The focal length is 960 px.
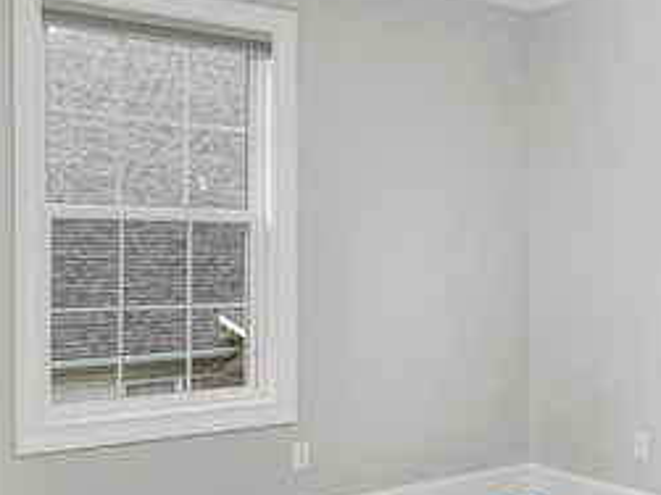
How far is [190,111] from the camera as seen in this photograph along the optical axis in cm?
421

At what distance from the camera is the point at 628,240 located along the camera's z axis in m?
4.38

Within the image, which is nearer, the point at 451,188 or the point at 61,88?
the point at 61,88

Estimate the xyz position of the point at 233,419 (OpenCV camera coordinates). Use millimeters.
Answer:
(-383, 718, 4138)

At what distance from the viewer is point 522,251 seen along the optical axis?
4.95 meters

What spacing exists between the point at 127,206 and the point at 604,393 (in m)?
2.31

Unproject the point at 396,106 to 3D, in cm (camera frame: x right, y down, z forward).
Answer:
(32, -66, 456)

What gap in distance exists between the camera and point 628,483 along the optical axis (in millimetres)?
4342

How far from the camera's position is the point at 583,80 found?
463 cm

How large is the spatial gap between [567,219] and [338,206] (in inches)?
46.7

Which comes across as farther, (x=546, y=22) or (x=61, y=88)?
(x=546, y=22)

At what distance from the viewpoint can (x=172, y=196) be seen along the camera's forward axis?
415 centimetres

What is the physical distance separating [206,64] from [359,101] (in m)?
0.69

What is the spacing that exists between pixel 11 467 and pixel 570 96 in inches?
116

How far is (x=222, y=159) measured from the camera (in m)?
4.27

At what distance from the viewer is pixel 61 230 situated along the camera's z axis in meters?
3.94

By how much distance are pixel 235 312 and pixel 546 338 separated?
1.61 m

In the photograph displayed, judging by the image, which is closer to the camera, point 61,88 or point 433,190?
point 61,88

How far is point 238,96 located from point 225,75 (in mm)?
103

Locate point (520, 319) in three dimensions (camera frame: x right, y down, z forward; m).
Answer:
(0.99, 0.38, 4.93)

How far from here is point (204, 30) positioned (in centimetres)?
411
